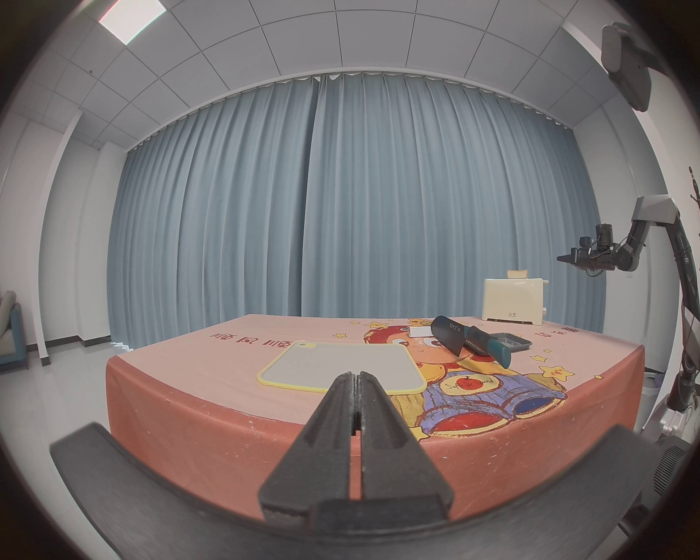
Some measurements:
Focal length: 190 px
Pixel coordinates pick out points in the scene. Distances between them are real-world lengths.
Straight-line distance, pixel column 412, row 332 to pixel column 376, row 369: 0.252 meters.
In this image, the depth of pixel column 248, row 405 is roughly 0.187 meters.
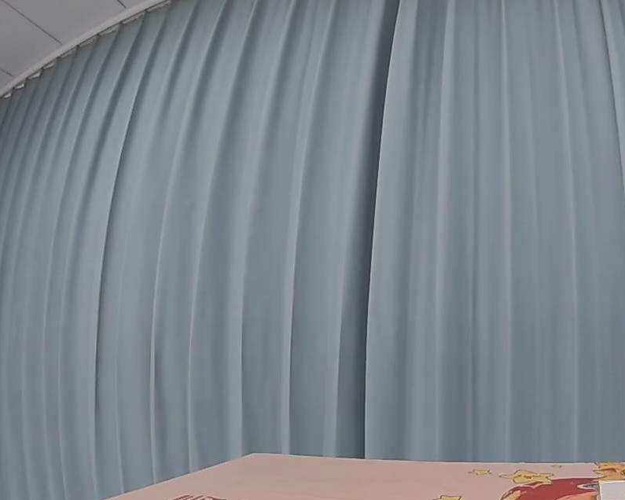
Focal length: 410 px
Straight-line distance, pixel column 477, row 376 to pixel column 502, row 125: 0.832 meters.
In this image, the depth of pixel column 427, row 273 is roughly 1.250 meters.
